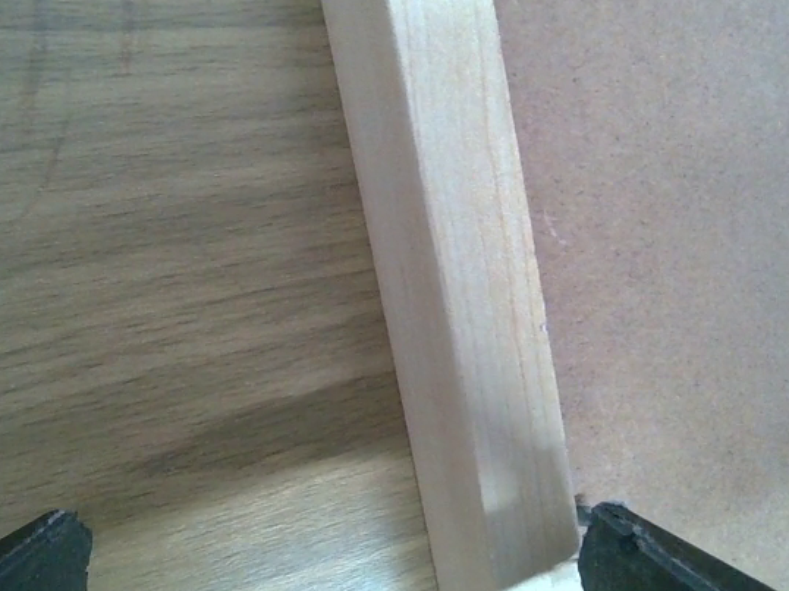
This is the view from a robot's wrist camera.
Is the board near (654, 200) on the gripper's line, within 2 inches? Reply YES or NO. NO
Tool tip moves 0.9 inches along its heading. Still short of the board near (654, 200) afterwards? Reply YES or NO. YES
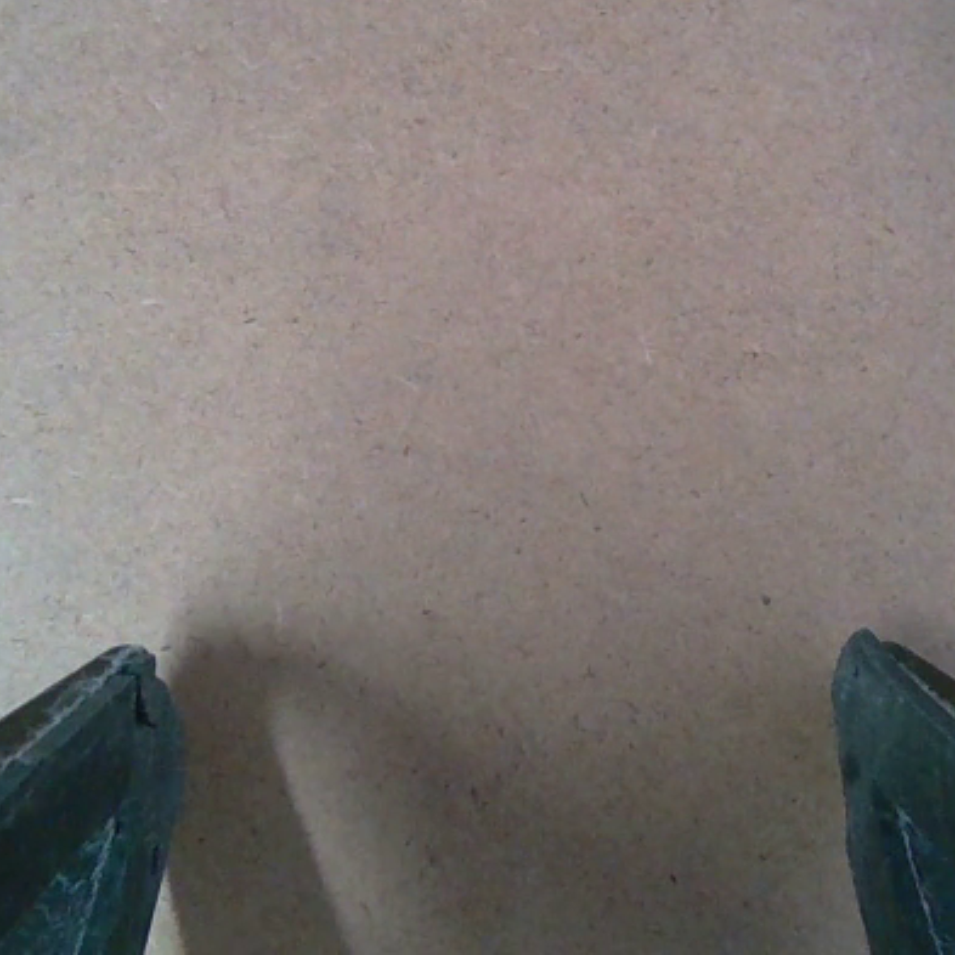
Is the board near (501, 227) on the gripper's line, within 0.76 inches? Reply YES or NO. NO
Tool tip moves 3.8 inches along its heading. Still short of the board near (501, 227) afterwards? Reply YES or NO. NO
